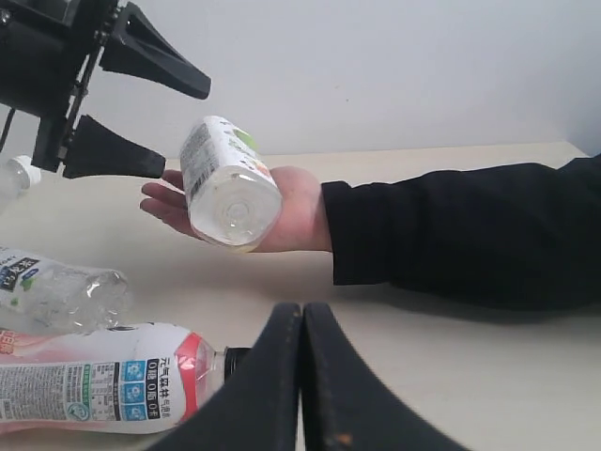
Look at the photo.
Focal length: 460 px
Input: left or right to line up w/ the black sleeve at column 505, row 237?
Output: Right.
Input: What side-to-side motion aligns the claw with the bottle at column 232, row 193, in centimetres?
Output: 4.1 cm left.
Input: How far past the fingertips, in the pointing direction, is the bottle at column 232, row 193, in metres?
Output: 0.169 m.
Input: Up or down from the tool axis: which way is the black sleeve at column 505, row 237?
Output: Down.
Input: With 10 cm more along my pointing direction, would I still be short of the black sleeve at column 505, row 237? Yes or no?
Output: Yes.
